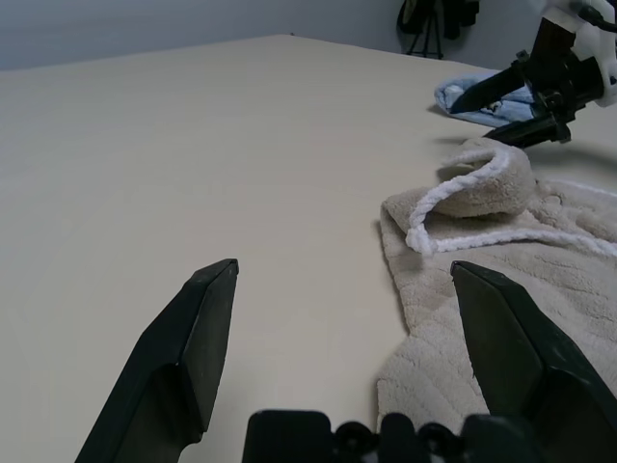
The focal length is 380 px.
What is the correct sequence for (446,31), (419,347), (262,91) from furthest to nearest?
(446,31) > (262,91) > (419,347)

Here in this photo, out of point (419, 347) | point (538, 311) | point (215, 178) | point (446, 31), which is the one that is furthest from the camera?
point (446, 31)

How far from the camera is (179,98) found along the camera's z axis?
59.6 centimetres

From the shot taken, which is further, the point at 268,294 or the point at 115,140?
the point at 115,140

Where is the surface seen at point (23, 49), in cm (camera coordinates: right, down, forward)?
(-58.7, -39.5, 78.4)

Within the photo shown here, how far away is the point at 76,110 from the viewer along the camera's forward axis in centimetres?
55.2

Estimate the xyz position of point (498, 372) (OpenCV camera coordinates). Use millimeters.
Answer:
(45, 31, 88)

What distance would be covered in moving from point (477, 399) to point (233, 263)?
127 millimetres

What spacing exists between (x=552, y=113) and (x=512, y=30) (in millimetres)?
2059

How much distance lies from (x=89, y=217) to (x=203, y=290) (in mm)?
271

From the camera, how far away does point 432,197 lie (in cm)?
24.0

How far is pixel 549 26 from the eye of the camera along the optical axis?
1.058 ft

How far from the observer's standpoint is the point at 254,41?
3.417 feet

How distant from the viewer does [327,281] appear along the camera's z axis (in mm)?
249

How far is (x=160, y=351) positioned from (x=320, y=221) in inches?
9.35

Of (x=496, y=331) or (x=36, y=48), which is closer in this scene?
(x=496, y=331)

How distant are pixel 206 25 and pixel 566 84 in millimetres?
1040

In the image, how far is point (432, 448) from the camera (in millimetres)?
58

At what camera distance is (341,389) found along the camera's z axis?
0.188 meters

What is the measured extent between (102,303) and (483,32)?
2.355 m

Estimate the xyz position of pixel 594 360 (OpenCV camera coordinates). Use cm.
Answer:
(15.1, 6.3, 19.8)

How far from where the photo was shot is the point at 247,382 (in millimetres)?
191

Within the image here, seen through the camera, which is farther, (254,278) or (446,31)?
(446,31)
